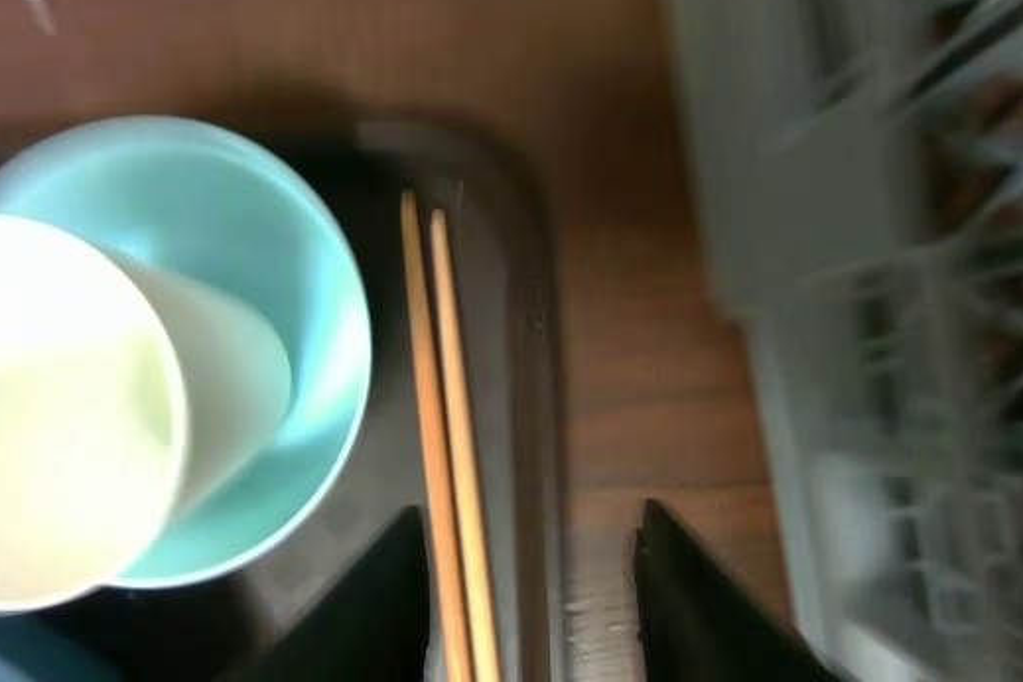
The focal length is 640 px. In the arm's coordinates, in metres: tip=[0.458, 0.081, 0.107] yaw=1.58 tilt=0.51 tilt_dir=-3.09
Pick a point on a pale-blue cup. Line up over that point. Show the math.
Pale-blue cup: at (160, 188)
Where the gripper would land: (530, 461)
Offset right in the image ~ -0.102 m
Offset up in the image ~ 0.080 m
Image right, in the arm's axes = (cos(yaw), sin(yaw)) = (cos(1.58), sin(1.58)) = (-0.009, 1.000)
Image up, in the arm's axes = (-sin(yaw), cos(yaw)) = (-1.000, -0.009)
Move = offset right * image right + offset up * image up = -0.102 * (-0.009, 1.000) + 0.080 * (-1.000, -0.009) = (-0.079, -0.103) m
Goal = tip + move = (0.458, 0.081) + (-0.079, -0.103) = (0.379, -0.022) m
Length of the move = sqrt((-0.079)**2 + (-0.103)**2) = 0.130 m
Lined up before moving (within 0.02 m)? 0.130 >= 0.02, so no
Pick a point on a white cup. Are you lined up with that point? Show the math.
White cup: at (95, 375)
Where the gripper would land: (530, 461)
Offset right in the image ~ -0.088 m
Offset up in the image ~ 0.027 m
Image right, in the arm's axes = (cos(yaw), sin(yaw)) = (cos(1.58), sin(1.58)) = (-0.009, 1.000)
Image up, in the arm's axes = (-sin(yaw), cos(yaw)) = (-1.000, -0.009)
Move = offset right * image right + offset up * image up = -0.088 * (-0.009, 1.000) + 0.027 * (-1.000, -0.009) = (-0.026, -0.088) m
Goal = tip + move = (0.458, 0.081) + (-0.026, -0.088) = (0.432, -0.007) m
Length of the move = sqrt((-0.026)**2 + (-0.088)**2) = 0.092 m
Lined up (within 0.02 m)? 0.092 >= 0.02, so no
